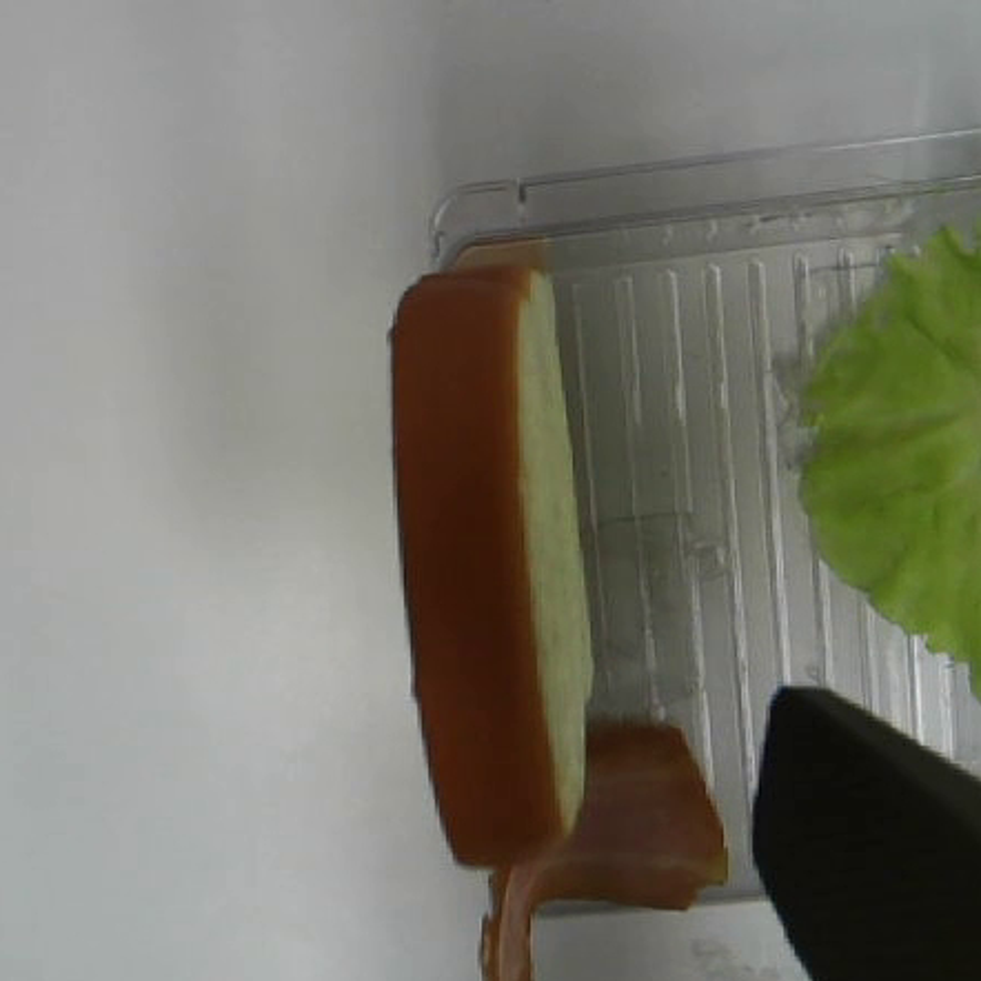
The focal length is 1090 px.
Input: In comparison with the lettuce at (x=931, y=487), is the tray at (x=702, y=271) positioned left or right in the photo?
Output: left
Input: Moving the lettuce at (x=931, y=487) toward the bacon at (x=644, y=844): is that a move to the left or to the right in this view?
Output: left
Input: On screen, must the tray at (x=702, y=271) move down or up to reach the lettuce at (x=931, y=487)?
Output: down
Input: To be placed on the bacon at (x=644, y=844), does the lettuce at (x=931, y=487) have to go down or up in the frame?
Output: down
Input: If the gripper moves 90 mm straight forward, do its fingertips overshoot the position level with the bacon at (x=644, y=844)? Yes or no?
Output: No
